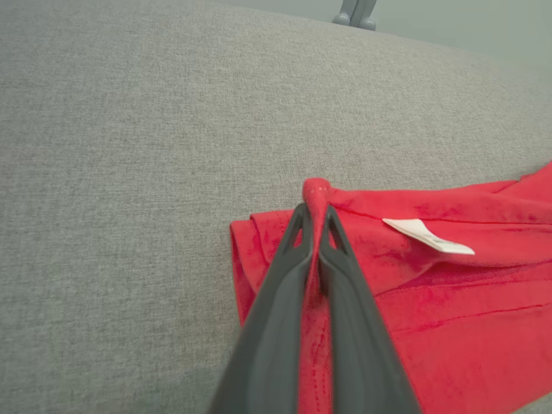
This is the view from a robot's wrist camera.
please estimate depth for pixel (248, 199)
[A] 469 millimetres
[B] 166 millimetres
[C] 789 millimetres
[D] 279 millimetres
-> B
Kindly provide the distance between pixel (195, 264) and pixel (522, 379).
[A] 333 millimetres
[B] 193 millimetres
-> B
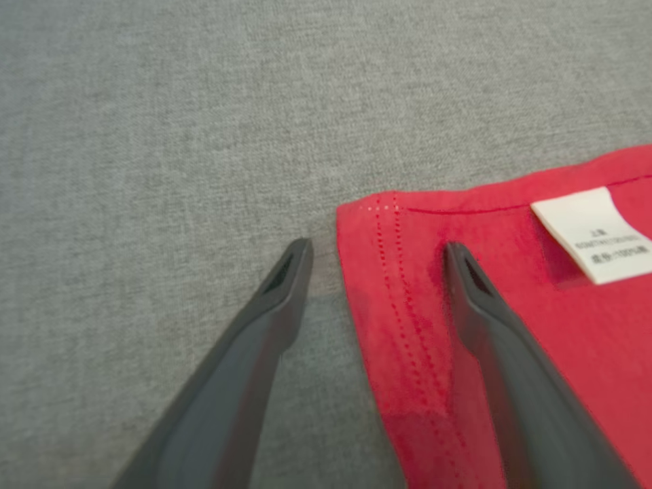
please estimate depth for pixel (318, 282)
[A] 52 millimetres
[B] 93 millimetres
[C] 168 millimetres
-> B
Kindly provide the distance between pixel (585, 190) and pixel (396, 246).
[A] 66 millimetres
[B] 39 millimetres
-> A
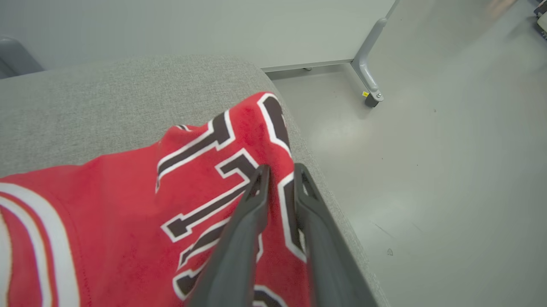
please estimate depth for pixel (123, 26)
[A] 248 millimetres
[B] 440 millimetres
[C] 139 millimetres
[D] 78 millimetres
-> B
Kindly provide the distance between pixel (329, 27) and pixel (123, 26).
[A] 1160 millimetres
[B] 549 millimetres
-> B
